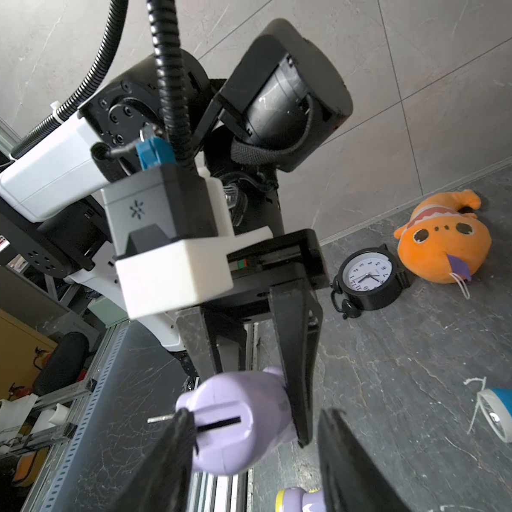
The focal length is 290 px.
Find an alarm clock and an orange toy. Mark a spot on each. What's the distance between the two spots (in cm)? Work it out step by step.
Alarm clock: at (372, 280), depth: about 49.4 cm
Orange toy: at (443, 239), depth: about 40.5 cm
Difference in the image plane: about 9.0 cm
Depth difference = 49.4 - 40.5 = 8.9 cm
Straight-line distance = sqrt(difference in the image plane^2 + depth difference^2) = sqrt(9.0^2 + 8.9^2) = 12.7 cm
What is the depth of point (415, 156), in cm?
61.7
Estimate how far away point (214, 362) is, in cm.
17.5
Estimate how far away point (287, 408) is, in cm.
15.0
